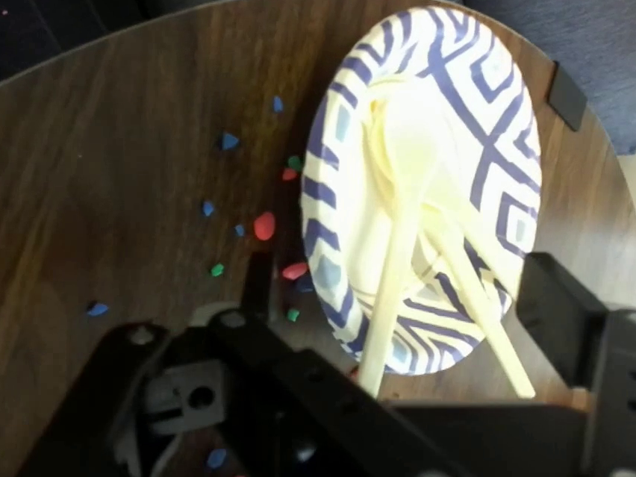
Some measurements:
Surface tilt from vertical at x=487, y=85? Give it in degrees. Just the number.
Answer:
33
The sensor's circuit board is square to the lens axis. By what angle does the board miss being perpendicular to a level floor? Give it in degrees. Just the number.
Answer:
47
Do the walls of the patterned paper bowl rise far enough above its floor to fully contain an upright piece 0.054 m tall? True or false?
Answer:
False.
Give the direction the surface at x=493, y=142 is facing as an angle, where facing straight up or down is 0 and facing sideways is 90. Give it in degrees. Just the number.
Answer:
60
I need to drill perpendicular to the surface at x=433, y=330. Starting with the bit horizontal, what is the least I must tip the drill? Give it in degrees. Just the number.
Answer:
27
